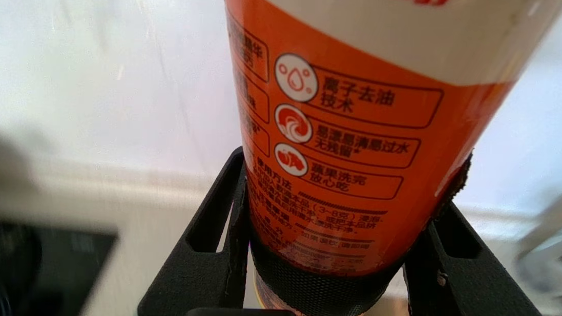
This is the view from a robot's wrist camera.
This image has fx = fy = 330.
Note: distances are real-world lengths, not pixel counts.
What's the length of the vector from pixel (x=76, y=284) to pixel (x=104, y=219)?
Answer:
About 3.1 inches apart.
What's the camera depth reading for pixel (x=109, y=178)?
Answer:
Depth: 16.4 inches.
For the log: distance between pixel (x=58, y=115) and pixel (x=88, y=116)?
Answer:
That's roughly 1.4 inches.
